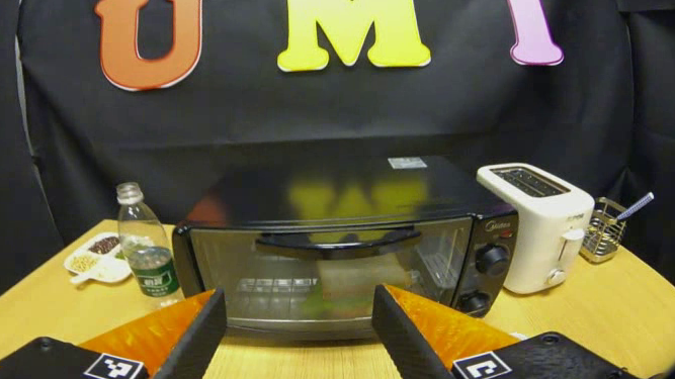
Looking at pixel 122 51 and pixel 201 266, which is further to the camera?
pixel 122 51

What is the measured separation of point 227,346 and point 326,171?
0.909 ft

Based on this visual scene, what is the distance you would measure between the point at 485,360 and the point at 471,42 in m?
0.732

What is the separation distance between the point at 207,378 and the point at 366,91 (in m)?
0.630

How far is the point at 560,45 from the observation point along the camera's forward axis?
59.8 cm

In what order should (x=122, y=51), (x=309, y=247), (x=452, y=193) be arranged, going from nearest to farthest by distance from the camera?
1. (x=309, y=247)
2. (x=452, y=193)
3. (x=122, y=51)

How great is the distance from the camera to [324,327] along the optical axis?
317 mm

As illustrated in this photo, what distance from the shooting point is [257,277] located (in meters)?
0.282

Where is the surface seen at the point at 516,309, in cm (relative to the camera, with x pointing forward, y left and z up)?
(35.1, -23.7, -18.4)

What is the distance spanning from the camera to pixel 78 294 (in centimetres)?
35.7

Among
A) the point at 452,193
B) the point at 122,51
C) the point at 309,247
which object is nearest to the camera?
the point at 309,247

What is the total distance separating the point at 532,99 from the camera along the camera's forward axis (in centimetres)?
64.9

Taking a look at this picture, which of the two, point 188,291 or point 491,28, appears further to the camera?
point 491,28

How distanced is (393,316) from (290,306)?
0.202 metres

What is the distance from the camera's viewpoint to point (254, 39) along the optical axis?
595 millimetres

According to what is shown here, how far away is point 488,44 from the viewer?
0.611m

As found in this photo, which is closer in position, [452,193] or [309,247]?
[309,247]

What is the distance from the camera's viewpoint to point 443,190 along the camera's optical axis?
32.3 centimetres

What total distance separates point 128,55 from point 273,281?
0.657 metres

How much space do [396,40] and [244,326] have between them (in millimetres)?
655

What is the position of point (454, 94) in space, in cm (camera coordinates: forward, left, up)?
(64.7, -26.2, 22.7)

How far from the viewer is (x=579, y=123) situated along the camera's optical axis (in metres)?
0.647

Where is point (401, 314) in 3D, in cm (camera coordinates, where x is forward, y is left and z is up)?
(12.3, -2.7, -5.9)
